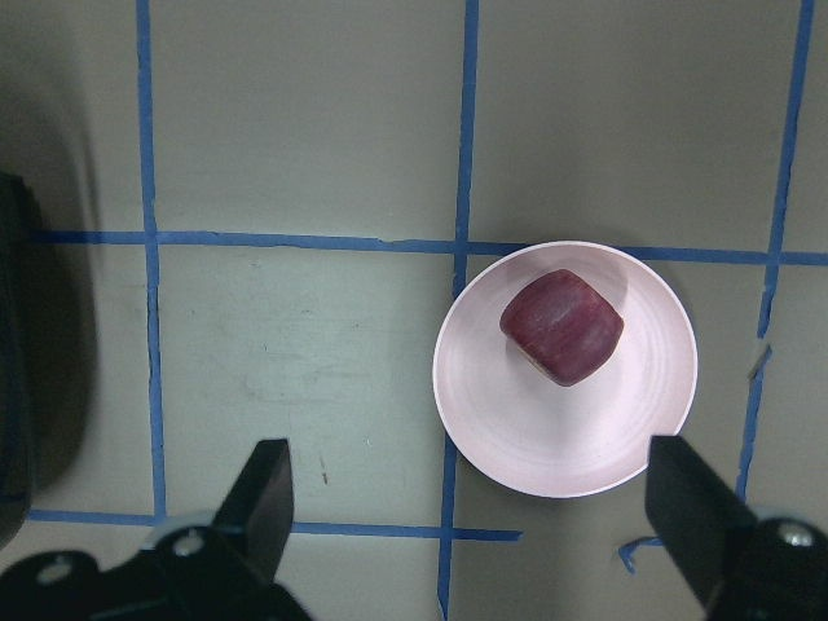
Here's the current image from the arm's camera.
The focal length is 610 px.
Determine the physical width of the dark red apple. (in mm) Leave out the unit. -> 73
How far into the scene is the wide pale pink plate, counting from the camera? (in mm) Leave out the unit. -> 488
Say the depth of the dark red apple. (in mm) Leave out the unit. -> 401
